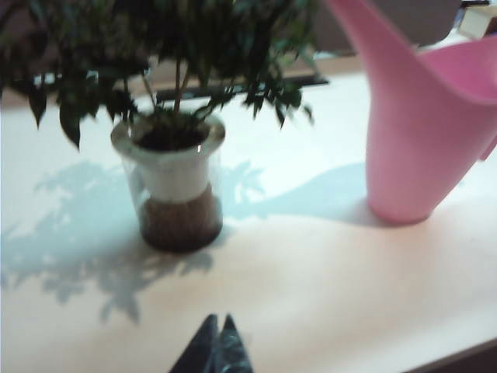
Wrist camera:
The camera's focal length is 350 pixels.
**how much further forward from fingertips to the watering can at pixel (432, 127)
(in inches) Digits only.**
10

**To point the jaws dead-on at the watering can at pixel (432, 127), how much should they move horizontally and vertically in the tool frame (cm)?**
right by 18, then down by 4

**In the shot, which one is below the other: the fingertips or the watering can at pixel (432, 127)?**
the fingertips

